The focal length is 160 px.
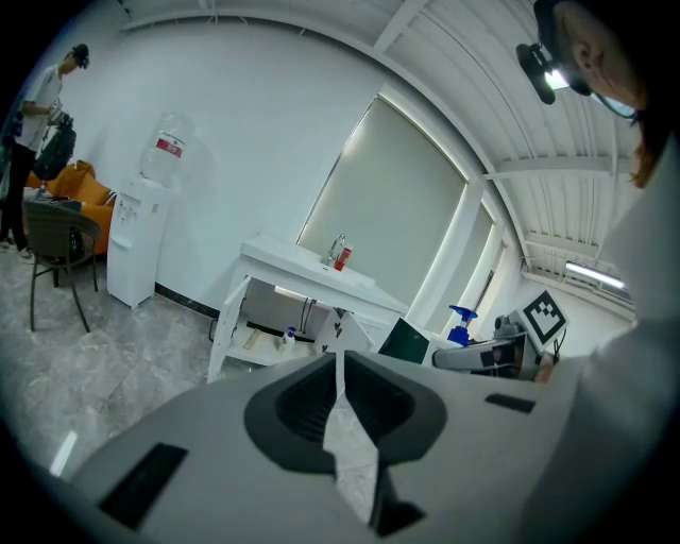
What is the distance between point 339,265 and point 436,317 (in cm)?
187.5

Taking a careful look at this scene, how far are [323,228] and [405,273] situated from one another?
3.524 ft

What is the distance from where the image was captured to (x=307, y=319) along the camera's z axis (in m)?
1.341

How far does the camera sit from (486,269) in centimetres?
225.3

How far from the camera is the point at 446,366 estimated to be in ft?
0.541

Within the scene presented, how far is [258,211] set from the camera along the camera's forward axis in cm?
104.7

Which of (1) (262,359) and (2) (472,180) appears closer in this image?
(1) (262,359)

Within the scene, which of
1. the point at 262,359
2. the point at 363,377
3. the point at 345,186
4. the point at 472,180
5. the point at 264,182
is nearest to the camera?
the point at 363,377

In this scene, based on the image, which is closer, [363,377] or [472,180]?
[363,377]

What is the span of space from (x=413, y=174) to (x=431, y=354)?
73.16 inches

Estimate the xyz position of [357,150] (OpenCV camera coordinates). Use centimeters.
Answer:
(16.1, -112.0, 123.8)

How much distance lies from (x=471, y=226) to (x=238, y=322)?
274.3 centimetres

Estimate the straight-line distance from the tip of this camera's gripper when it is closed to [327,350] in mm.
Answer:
915

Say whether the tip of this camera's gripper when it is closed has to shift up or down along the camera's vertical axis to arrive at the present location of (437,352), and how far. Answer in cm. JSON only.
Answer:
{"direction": "down", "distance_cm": 5.0}

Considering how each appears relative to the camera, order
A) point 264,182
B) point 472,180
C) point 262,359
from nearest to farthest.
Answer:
point 262,359 < point 264,182 < point 472,180

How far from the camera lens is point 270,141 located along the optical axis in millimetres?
921

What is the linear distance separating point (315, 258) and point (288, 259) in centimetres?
51.9

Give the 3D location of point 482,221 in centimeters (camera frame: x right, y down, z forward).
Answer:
(229.6, -84.6, 200.8)

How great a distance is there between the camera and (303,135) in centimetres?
97.7

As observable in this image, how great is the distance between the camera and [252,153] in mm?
906

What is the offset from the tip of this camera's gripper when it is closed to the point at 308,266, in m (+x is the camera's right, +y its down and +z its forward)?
(-0.165, -0.093, 0.693)

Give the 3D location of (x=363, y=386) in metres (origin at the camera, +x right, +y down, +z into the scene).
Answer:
(0.013, 0.062, 0.078)

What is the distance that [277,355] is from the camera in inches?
34.52

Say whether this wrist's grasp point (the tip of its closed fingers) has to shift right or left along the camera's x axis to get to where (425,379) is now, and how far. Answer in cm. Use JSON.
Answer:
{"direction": "right", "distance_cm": 3.1}

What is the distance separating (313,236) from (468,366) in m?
1.326

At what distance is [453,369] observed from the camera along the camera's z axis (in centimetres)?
16.0

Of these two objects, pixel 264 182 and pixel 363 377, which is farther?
pixel 264 182
